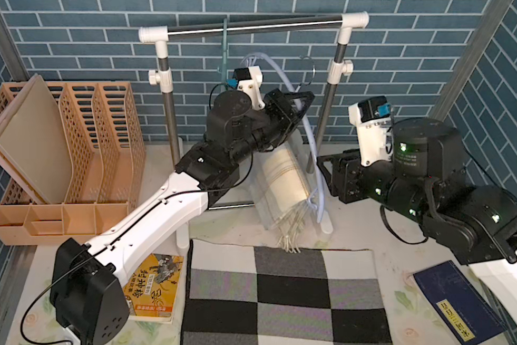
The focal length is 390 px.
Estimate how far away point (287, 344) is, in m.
0.842
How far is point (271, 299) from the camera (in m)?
0.900
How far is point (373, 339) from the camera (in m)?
0.849
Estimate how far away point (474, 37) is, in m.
0.985
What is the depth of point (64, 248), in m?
0.487
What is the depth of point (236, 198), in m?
1.100
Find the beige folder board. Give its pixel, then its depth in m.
(30, 133), 0.949 m
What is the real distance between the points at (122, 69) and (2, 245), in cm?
55.4
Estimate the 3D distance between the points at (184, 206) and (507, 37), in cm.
88.7
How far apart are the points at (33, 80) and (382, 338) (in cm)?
100.9
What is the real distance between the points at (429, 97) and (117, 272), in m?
1.053
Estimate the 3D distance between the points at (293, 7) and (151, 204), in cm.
64.9
